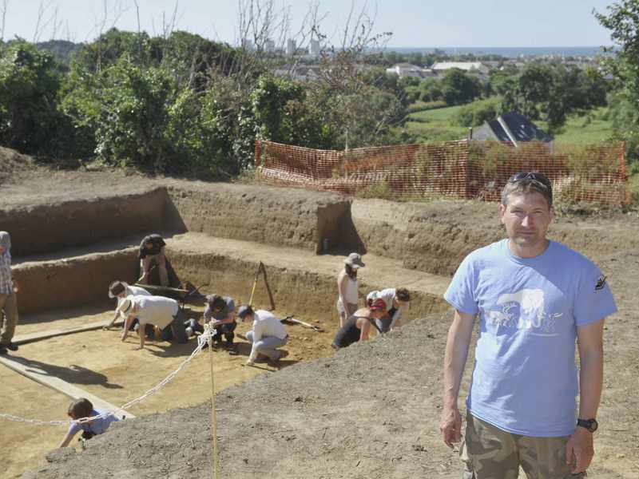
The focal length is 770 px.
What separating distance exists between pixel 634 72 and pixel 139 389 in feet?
37.1

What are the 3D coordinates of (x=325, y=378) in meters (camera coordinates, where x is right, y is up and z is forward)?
(0.06, -1.30, 7.17)

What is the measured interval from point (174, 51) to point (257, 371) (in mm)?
20807

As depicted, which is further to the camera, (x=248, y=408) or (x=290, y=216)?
(x=290, y=216)

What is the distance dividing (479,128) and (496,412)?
3171 cm

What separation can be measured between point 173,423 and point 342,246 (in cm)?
890

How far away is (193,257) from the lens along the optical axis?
48.3 ft

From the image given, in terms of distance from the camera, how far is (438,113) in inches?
2501

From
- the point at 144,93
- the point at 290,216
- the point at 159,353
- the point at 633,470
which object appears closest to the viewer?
the point at 633,470

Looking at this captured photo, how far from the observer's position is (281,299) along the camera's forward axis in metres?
13.9

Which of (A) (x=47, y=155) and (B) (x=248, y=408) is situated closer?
(B) (x=248, y=408)

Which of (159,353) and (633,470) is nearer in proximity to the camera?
(633,470)

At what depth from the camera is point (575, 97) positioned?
47.4 metres

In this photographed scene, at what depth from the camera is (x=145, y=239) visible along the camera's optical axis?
45.9ft

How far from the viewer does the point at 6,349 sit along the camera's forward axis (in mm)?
11056

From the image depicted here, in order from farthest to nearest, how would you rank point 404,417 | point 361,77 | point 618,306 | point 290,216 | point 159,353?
point 361,77 > point 290,216 > point 159,353 > point 618,306 > point 404,417

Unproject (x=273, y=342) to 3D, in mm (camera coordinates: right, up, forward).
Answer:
(-654, -1462, 10952)

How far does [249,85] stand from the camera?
2445 cm

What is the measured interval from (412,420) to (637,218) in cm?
883

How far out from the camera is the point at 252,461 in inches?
217

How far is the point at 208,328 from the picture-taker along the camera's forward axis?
6490 mm

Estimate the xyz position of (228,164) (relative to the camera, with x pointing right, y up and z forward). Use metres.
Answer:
(-2.27, 1.89, 19.26)

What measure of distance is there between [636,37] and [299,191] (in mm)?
7230
